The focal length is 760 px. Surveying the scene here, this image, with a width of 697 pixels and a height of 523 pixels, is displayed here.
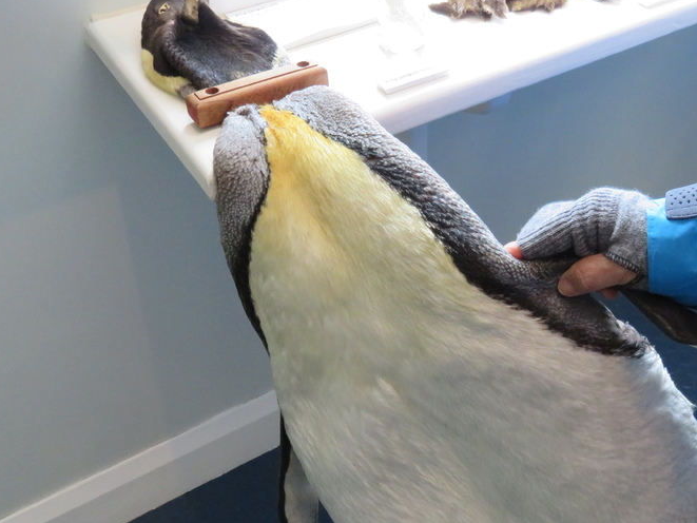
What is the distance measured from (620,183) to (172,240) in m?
0.85

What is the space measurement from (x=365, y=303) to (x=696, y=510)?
32 cm

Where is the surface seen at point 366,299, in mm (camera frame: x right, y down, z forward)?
(13, 28, 555)

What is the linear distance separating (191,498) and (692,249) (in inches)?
38.1

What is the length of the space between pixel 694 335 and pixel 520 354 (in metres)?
0.14

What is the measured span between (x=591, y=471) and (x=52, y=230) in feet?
2.22

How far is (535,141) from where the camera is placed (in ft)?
4.00

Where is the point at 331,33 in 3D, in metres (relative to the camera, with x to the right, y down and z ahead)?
(-0.02, -0.24, 0.81)

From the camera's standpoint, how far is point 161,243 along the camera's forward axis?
1.01 metres

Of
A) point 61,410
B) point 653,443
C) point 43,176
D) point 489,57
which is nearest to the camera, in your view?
point 653,443

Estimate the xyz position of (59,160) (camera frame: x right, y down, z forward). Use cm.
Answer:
(-32, -11, 89)

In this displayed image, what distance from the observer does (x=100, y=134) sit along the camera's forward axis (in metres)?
0.89

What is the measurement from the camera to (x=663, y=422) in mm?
563

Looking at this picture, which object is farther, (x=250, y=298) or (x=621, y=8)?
(x=621, y=8)

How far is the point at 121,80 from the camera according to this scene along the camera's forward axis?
752mm

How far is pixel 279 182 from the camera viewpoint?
0.56 meters

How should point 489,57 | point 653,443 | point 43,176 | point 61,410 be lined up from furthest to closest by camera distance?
point 61,410, point 43,176, point 489,57, point 653,443

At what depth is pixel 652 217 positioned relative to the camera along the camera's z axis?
578 millimetres

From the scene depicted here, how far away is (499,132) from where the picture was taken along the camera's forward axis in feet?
3.81

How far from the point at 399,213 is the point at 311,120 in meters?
0.11

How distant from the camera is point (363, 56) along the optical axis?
770 millimetres

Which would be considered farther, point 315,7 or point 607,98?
point 607,98

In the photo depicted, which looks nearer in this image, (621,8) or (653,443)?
(653,443)
